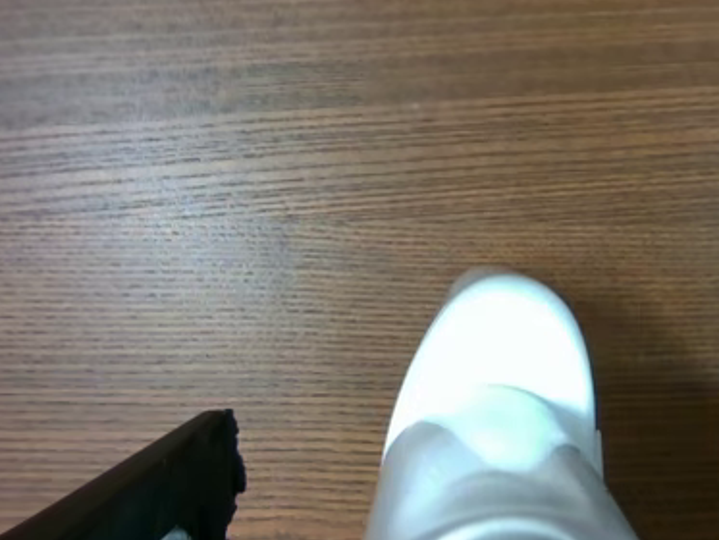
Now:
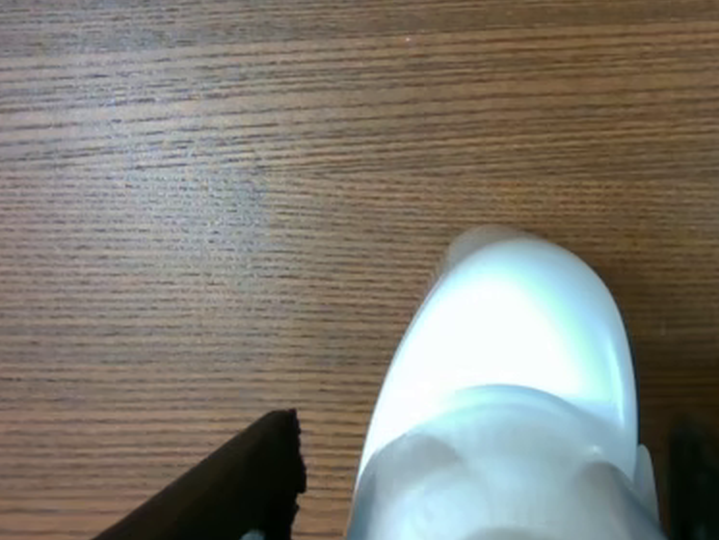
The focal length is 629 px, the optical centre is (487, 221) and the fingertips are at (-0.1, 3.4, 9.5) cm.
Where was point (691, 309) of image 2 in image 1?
[665, 338]
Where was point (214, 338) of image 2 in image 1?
[247, 366]
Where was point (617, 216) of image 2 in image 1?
[599, 257]
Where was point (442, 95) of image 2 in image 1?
[445, 153]
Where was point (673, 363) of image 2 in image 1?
[650, 387]
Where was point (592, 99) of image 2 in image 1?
[576, 156]
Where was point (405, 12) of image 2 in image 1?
[414, 83]
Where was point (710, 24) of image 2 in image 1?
[676, 90]
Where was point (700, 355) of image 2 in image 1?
[674, 380]
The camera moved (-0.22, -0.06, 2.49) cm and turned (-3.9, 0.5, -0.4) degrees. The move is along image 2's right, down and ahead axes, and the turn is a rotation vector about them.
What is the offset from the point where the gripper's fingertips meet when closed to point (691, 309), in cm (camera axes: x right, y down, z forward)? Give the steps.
In image 1: (665, 338)
Lens distortion: small
Without the rotation = (665, 338) rotated by (3.9, -0.5, 0.4) degrees = (657, 295)
Shift in x = 657 - 691 = -34 px
Pixels from centre = 657 - 487 = 170 px
Depth = (focal length * move right - pixels from centre * move ahead) / shift = (629 * (-0.22) - 170 * 2.49) / (-34) = (-138.38 - 423.3) / (-34) = -561.68 / (-34) = 16.5 cm
Right of the camera = (x - centre x) * depth / focal length = (691 - 487) * 16.5 / 629 = 5.4 cm
Down from the camera = (y - centre y) * depth / focal length = (309 - 221) * 16.5 / 629 = 2.3 cm
Offset = (right, down, depth) - fingertips = (5.4, 2.3, 16.5) - (-0.1, 3.4, 9.5) = (5.5, -1.1, 7.0) cm
Between the fingers? no
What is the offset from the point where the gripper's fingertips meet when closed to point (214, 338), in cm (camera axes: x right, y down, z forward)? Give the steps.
In image 1: (247, 366)
Lens distortion: small
Without the rotation = (247, 366) rotated by (3.9, -0.5, 0.4) degrees = (243, 320)
Shift in x = 243 - 214 = 29 px
Pixels from centre = 243 - 487 = -244 px
Depth = (focal length * move right - pixels from centre * move ahead) / shift = (629 * (-0.22) - (-244) * 2.49) / 29 = (-138.38 - (-607.56)) / 29 = 469.18 / 29 = 16.2 cm
Right of the camera = (x - centre x) * depth / focal length = (214 - 487) * 16.2 / 629 = -7.0 cm
Down from the camera = (y - centre y) * depth / focal length = (338 - 221) * 16.2 / 629 = 3.0 cm
Offset = (right, down, depth) - fingertips = (-7.0, 3.0, 16.2) - (-0.1, 3.4, 9.5) = (-6.9, -0.4, 6.7) cm
Between the fingers? no
